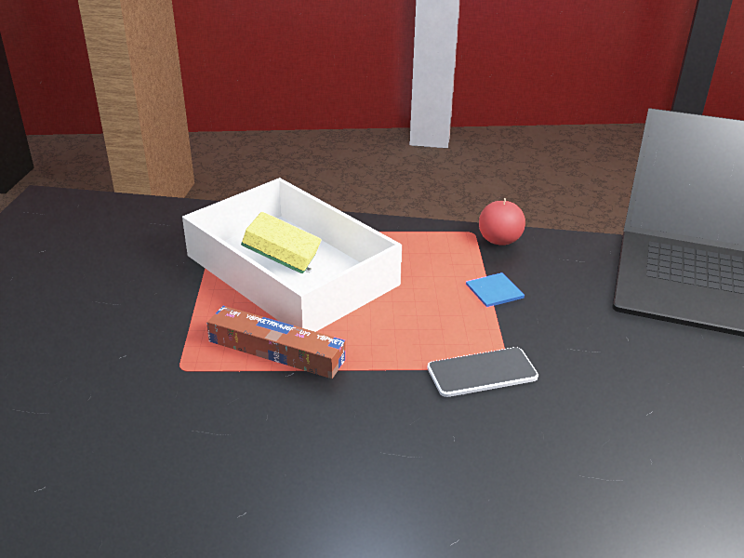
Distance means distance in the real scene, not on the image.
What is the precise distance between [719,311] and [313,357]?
619 mm

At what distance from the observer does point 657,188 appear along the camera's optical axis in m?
1.376

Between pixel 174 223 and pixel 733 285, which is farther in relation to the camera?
pixel 174 223

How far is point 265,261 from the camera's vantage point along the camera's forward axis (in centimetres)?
131.0

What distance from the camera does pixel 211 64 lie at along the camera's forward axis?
352.4 centimetres

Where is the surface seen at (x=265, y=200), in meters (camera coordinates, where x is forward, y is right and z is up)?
(1.390, -0.186, 0.137)

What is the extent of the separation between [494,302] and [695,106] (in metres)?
2.715

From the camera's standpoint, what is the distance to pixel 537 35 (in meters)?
3.566

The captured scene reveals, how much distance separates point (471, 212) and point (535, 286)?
1.867 metres

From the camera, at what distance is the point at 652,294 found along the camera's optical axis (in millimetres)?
1235

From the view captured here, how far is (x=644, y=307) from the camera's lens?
1207mm

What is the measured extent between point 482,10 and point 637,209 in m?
2.348

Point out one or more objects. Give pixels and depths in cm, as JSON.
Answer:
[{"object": "tile", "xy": [494, 289], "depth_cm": 124.9}, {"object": "phone", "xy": [482, 371], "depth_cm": 108.4}]

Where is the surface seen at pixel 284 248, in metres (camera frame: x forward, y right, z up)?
(1.254, -0.138, 0.048)

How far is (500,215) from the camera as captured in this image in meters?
1.325

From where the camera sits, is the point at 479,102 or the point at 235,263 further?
the point at 479,102

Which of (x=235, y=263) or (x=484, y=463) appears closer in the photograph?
(x=484, y=463)

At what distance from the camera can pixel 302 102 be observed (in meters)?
3.658
